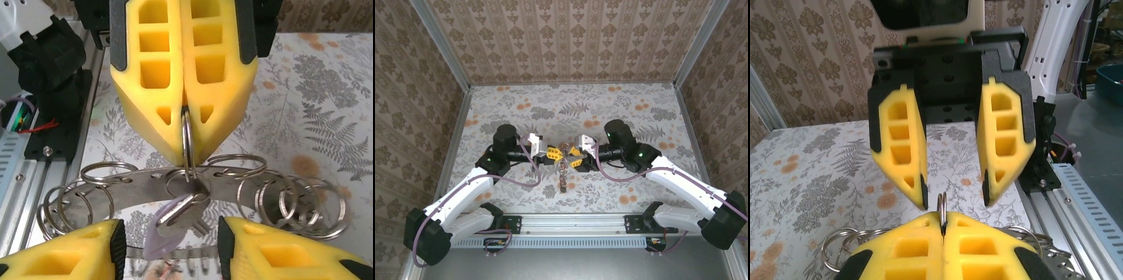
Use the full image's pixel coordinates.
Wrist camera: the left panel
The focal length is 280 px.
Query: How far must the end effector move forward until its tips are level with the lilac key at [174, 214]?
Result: Approximately 15 mm.
